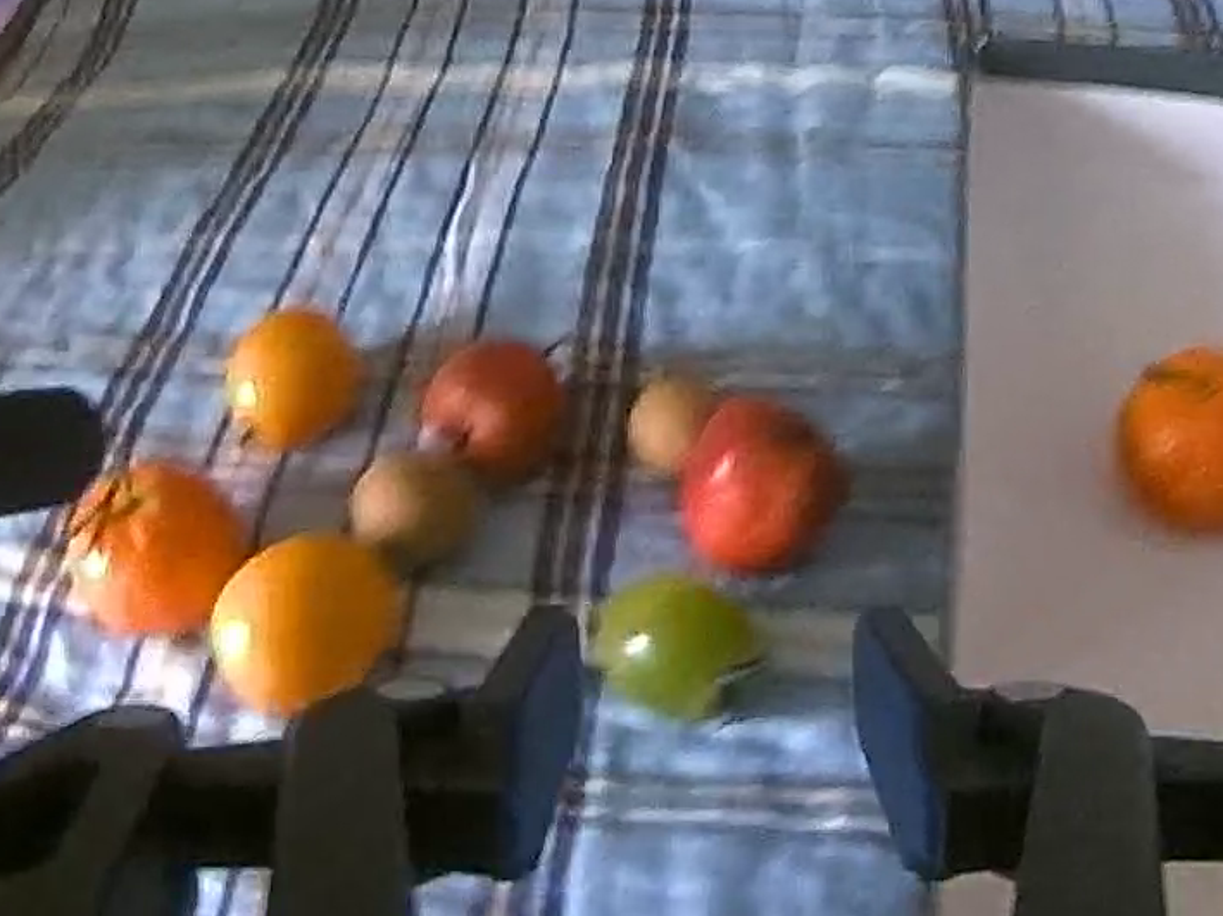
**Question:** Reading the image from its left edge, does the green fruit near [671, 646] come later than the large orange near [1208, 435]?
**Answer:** no

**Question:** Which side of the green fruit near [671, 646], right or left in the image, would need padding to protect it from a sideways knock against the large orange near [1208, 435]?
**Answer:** right

